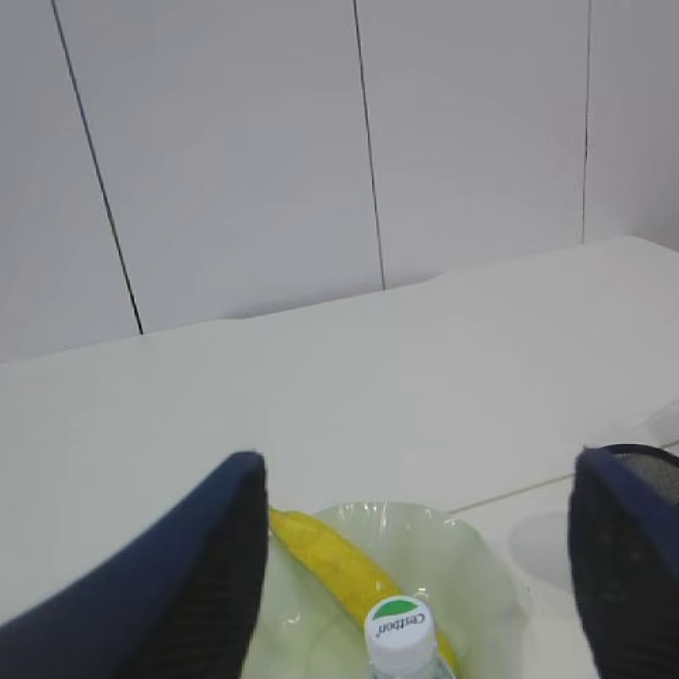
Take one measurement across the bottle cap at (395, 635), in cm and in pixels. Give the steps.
Actual size ≈ 3.0 cm
Edges: (367, 640), (433, 630)
Size in the image = sqrt((433 - 367)^2 + (640 - 630)^2) = 67 px
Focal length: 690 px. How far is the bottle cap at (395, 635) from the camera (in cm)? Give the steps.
Distance = focal length * actual size / size in the image = 690 * 3.0 / 67 = 30.9 cm
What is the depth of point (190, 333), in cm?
106.8
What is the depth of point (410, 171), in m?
1.119
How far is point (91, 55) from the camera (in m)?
0.915
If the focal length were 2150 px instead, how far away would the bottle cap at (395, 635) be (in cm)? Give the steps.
Distance = focal length * actual size / size in the image = 2150 * 3.0 / 67 = 96.3 cm
